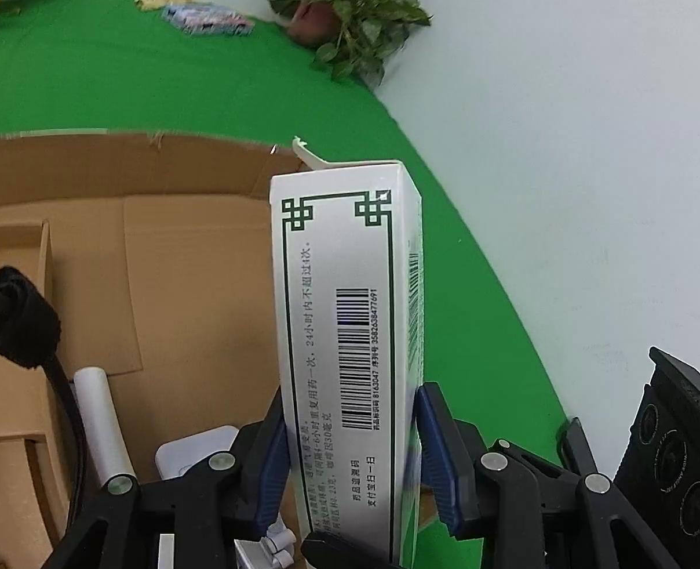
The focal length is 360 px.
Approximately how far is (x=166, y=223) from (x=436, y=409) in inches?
11.56

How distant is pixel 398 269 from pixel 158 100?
1.573ft

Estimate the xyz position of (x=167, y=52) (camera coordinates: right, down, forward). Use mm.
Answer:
(-311, -397, 453)

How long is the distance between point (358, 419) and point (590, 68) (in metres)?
0.67

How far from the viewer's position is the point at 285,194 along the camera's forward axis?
0.304 feet

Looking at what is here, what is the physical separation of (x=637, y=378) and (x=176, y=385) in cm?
62.5

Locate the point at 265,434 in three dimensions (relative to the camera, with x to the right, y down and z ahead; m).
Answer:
(-0.024, 0.041, 0.091)

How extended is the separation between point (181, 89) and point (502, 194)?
0.57 metres

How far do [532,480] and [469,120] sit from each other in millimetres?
709

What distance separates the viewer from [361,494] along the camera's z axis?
0.09 meters

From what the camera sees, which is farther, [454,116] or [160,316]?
[454,116]

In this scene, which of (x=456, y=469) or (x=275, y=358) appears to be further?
(x=275, y=358)

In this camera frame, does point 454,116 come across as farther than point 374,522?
Yes

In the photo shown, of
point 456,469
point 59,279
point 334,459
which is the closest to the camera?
point 456,469

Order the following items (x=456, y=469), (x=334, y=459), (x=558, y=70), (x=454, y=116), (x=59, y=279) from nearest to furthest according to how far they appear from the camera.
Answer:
(x=456, y=469), (x=334, y=459), (x=59, y=279), (x=558, y=70), (x=454, y=116)

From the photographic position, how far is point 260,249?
342 millimetres

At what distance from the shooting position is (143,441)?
0.20 meters

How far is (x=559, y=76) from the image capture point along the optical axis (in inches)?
18.67

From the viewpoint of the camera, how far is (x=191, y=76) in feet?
1.48

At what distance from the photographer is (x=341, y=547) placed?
9.2 cm

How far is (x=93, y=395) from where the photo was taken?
0.568 feet

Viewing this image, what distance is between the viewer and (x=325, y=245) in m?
0.09

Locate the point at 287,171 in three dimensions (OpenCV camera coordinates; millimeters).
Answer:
(-63, -113, 341)
